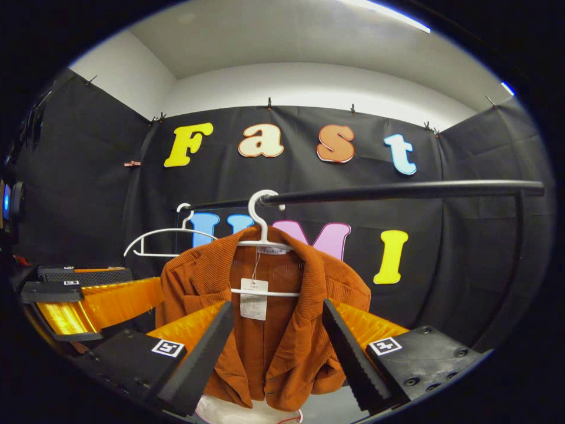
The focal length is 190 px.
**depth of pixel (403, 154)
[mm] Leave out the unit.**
885

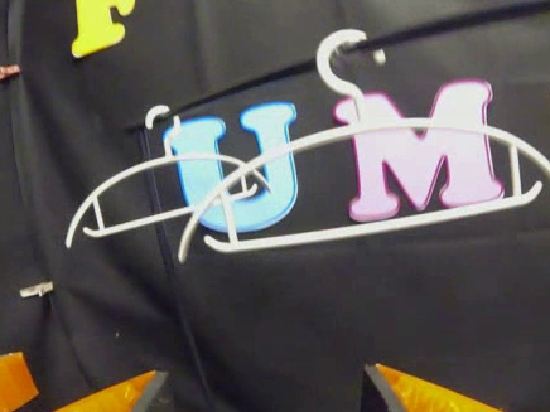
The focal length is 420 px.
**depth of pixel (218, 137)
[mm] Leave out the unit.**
931

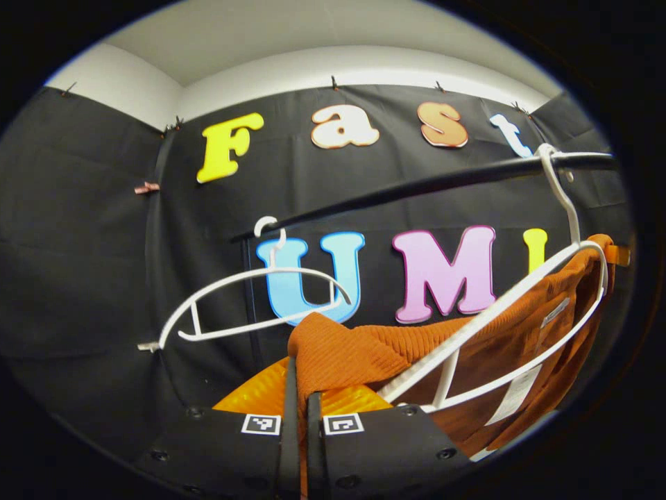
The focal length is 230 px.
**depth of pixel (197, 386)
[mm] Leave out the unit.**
603

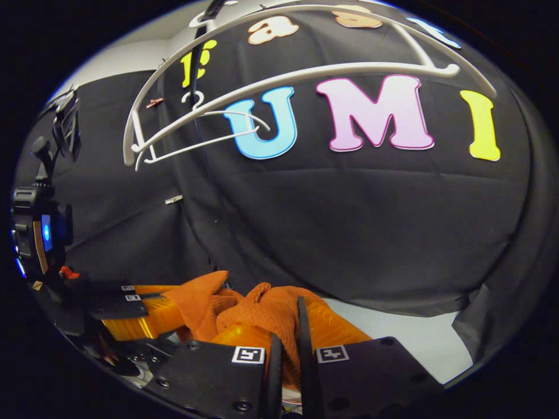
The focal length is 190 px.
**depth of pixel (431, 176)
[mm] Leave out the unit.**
450

